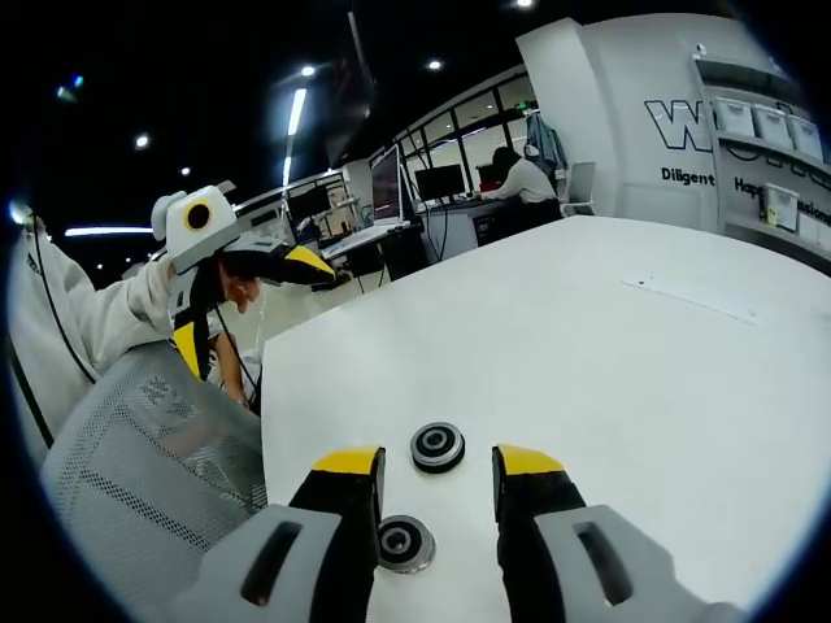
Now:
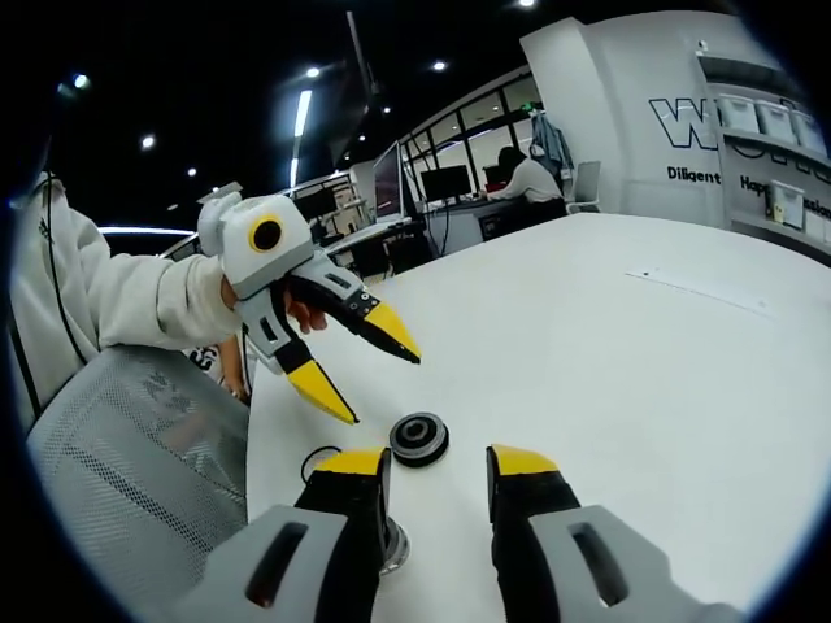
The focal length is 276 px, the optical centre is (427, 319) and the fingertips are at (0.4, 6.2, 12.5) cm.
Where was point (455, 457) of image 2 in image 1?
[472, 465]
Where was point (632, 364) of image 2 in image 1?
[628, 372]
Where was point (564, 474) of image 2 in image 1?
[569, 474]
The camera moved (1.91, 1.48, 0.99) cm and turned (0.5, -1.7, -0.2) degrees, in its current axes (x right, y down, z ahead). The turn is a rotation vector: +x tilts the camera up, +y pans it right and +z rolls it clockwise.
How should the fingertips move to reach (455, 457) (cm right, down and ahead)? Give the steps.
In image 1: (472, 465)
Lens distortion: too large to triangulate
Depth ≈ 17.9 cm
Right of the camera ≈ 1.9 cm
Down from the camera ≈ 9.9 cm
Offset = (right, down, depth) − fingertips = (1.9, 9.9, 17.9) − (0.4, 6.2, 12.5) = (1.5, 3.7, 5.4) cm
Is that point where the fingertips would close? no
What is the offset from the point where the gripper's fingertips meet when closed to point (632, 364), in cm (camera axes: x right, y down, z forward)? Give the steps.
In image 1: (628, 372)
Lens distortion: too large to triangulate
Depth ≈ 19.9 cm
Right of the camera ≈ 18.8 cm
Down from the camera ≈ 4.1 cm
Offset = (right, down, depth) − fingertips = (18.8, 4.1, 19.9) − (0.4, 6.2, 12.5) = (18.4, -2.1, 7.4) cm
Is that point where the fingertips would close? no
